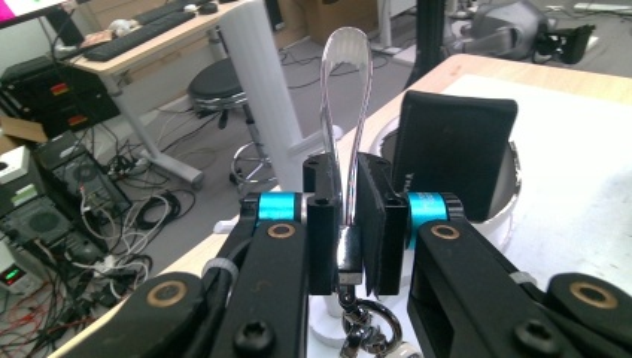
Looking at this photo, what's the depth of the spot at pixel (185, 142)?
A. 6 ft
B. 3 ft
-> A
